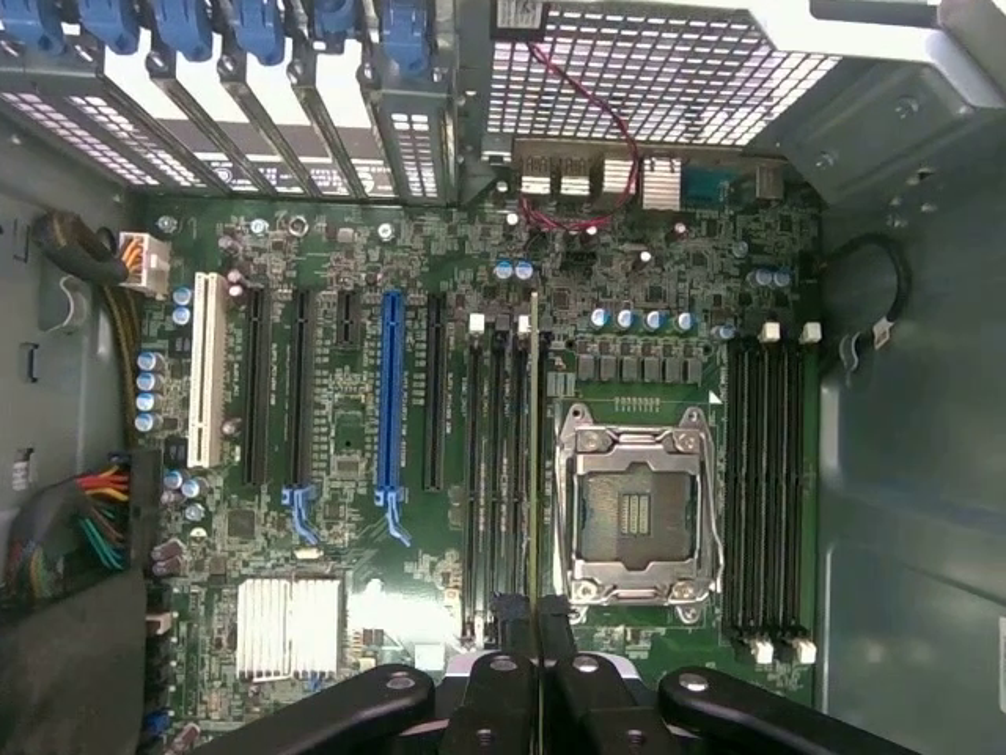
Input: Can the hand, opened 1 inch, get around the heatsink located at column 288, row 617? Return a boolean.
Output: False
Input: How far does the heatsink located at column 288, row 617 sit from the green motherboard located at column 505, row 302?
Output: About 6.8 inches
